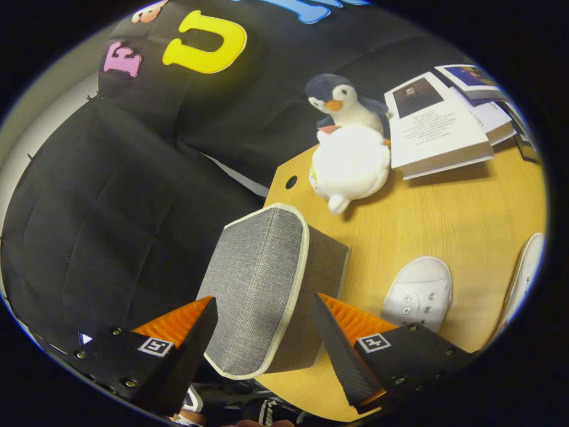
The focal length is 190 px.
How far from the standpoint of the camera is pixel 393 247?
0.873 feet

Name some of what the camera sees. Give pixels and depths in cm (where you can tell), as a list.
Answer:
- grey storage box (264, 284): 20.0 cm
- wooden table (448, 219)
- penguin toy (364, 117): 32.1 cm

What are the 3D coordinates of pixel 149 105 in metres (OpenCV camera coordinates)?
(-0.679, -0.673, 0.679)

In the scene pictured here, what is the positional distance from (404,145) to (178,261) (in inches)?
39.54

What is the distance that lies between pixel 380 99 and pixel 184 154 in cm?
97.8

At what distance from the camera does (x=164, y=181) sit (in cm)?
86.0

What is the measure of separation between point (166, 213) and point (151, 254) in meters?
0.25

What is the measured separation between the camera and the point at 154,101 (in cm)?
64.7

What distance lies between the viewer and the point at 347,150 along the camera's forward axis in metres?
0.31

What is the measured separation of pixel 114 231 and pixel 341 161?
39.48 inches

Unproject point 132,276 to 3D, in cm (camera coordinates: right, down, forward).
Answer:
(-72.1, 34.1, 67.5)

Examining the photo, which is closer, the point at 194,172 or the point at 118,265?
the point at 118,265

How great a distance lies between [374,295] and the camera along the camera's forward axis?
247 mm

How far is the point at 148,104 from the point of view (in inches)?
26.38

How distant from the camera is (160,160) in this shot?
2.794 feet

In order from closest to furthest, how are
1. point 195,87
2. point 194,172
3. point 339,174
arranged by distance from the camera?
point 339,174 → point 195,87 → point 194,172

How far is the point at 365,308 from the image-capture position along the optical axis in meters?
0.24

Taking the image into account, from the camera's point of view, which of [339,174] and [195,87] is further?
[195,87]
